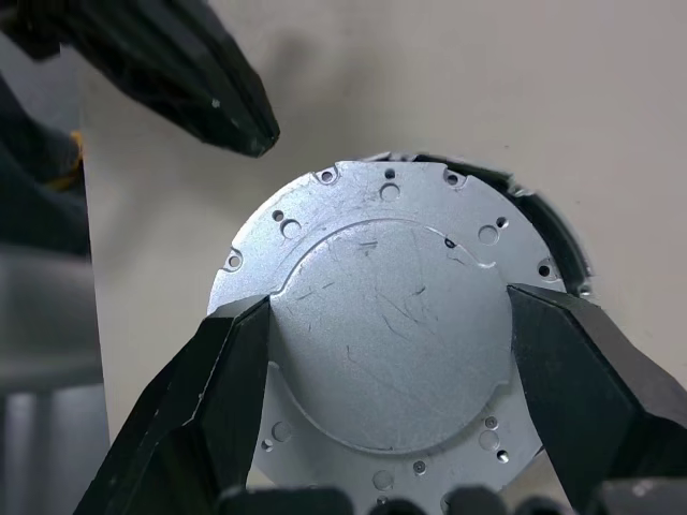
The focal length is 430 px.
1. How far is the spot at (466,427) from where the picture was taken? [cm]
9.4 cm or so.
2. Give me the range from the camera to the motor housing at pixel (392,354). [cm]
Close to 9.5 cm.
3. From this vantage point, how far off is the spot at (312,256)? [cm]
Roughly 9.9 cm.
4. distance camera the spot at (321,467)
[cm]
Somewhere near 9.4 cm.
